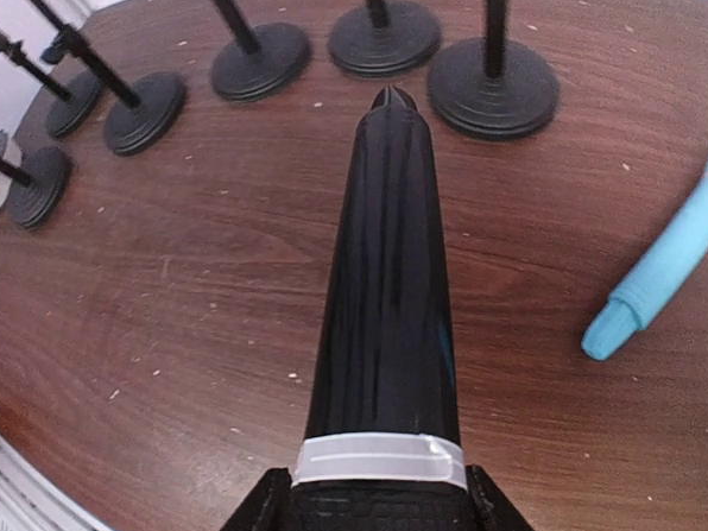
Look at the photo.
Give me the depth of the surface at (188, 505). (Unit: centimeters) Approximately 25.3cm.
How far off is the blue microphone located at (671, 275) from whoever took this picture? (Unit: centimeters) Approximately 20.1cm.
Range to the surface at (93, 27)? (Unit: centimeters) Maybe 54.5cm.
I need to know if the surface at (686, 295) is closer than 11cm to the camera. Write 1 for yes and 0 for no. 0
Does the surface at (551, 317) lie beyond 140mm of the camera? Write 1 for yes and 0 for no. 1
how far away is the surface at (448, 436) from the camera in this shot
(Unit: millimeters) The camera is 68mm from the surface at (448, 436).
